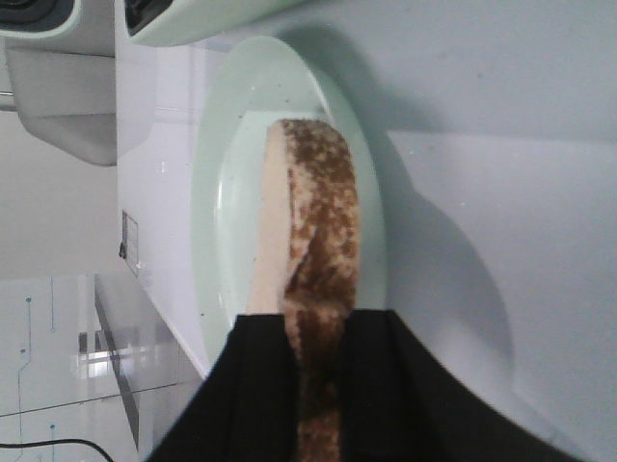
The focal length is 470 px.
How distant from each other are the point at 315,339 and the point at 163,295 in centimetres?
40.5

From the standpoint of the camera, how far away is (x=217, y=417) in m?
0.076

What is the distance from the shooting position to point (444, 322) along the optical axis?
0.459 feet

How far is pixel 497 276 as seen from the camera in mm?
125

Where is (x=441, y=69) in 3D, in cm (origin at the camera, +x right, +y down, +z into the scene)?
(4.0, -4.4, 14.0)

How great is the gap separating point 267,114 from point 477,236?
134mm

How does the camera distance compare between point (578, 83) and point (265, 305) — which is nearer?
point (578, 83)

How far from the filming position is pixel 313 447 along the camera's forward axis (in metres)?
0.100

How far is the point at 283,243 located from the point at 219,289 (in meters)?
0.180

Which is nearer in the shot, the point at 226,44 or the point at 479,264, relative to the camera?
the point at 479,264

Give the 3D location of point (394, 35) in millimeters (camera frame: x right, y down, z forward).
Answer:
(29, -60, 156)

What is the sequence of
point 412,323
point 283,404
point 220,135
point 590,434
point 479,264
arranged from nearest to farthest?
point 283,404 → point 590,434 → point 479,264 → point 412,323 → point 220,135

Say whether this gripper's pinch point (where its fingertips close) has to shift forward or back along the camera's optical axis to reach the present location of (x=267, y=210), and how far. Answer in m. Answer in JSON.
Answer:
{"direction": "forward", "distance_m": 0.032}

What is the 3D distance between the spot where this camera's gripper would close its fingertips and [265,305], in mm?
34

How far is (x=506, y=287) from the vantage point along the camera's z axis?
0.124 meters

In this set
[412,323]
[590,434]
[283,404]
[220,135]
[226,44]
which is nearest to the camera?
[283,404]

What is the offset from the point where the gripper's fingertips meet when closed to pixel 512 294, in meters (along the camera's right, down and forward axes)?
(0.050, -0.013, 0.006)

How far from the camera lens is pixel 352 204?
0.375 feet

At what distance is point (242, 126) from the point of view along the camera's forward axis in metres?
0.260

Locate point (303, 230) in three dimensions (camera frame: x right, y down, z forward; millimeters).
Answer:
(-1, 2, 110)

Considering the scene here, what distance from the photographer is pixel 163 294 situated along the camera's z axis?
47.4 centimetres

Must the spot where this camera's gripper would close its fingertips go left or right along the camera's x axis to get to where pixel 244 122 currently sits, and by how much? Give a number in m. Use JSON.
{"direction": "left", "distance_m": 0.036}

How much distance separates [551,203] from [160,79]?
414 mm

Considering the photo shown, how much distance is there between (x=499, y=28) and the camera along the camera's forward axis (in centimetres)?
12.4

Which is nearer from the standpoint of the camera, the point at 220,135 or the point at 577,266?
the point at 577,266

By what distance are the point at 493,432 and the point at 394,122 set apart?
107 millimetres

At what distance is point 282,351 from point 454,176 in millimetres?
74
